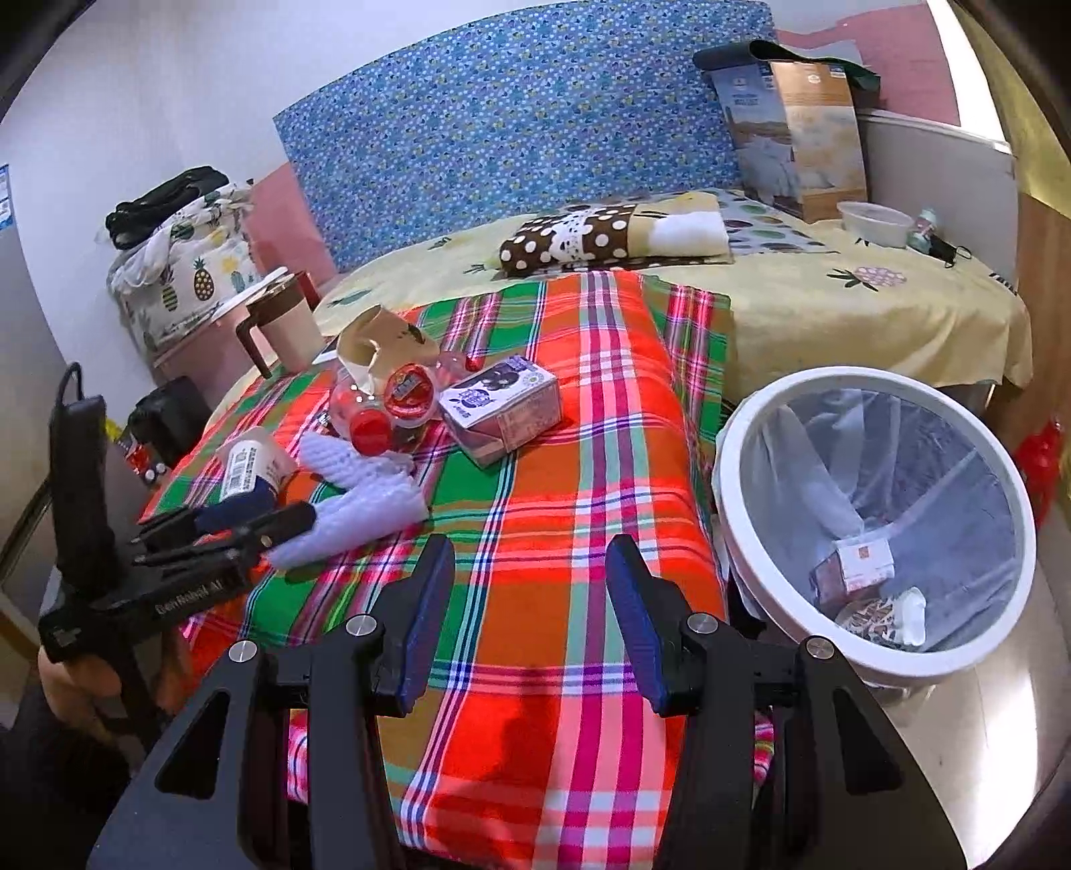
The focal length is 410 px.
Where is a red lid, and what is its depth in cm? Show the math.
Location: (369, 427)
Edges: (369, 408), (372, 455)
Size in the image = sqrt((372 - 369)**2 + (455 - 408)**2) = 47 px
Physical size ~ 3.1 cm
Depth = focal length * physical size / size in the image = 410 * 3.1 / 47 = 27.0 cm
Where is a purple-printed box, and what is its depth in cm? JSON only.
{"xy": [507, 403], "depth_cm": 25.6}
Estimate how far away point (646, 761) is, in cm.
11.4
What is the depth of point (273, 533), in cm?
18.2
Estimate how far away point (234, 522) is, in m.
0.214
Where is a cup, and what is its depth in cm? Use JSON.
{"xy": [280, 312], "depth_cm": 47.7}
